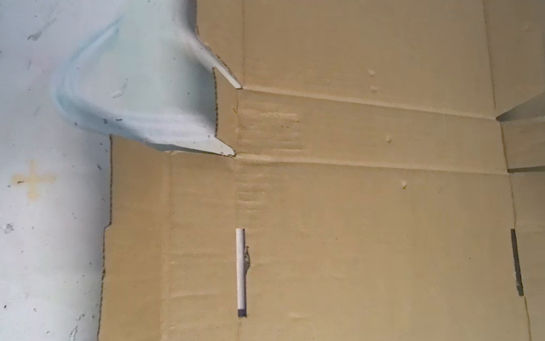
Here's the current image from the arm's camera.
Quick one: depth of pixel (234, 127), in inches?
Roughly 10.9 inches.
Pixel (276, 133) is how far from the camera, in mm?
Roughly 294 millimeters.
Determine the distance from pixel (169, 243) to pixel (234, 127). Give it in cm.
My estimate is 9.5 centimeters.
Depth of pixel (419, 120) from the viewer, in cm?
Depth: 36.9 centimeters.
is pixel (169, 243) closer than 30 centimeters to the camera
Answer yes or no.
Yes.
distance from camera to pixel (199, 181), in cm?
I'd estimate 25.6 centimeters.
